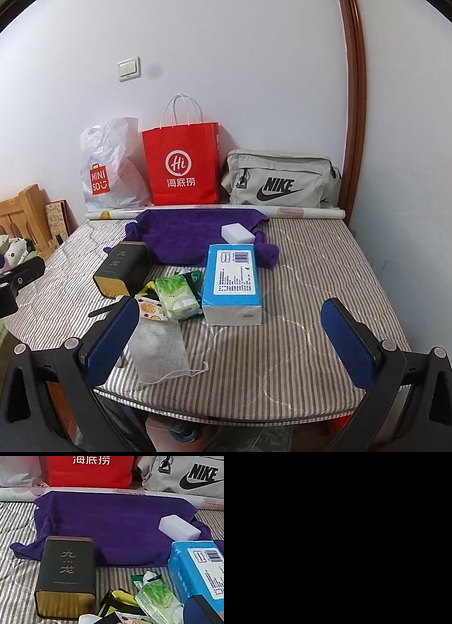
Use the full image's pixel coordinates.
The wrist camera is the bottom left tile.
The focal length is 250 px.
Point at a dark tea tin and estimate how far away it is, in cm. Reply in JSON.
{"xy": [66, 576], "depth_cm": 32.7}
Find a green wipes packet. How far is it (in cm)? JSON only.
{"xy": [159, 605], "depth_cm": 30.5}
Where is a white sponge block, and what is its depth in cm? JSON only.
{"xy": [179, 527], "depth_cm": 48.6}
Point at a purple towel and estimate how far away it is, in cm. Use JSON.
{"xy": [108, 523], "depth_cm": 54.1}
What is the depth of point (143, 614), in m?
0.328
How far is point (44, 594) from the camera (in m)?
0.309
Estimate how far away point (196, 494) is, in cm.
62.6
